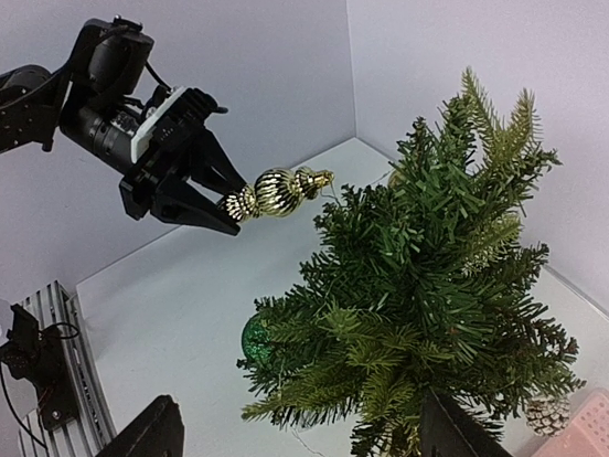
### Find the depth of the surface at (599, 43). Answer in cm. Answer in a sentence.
Measured from the camera, the surface at (599, 43) is 33.0cm away.

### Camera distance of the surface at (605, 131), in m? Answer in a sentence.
Seen from the camera, the surface at (605, 131) lies at a depth of 0.384m.

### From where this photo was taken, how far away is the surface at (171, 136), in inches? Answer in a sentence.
In camera coordinates, the surface at (171, 136) has a depth of 9.6in.

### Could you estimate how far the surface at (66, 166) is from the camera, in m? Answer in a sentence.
From the lens, the surface at (66, 166) is about 0.541m away.

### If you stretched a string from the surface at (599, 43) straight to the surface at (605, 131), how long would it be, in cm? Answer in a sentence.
Taking depth into account, the surface at (599, 43) and the surface at (605, 131) are 11.8cm apart.

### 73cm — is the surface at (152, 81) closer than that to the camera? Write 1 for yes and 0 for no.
1

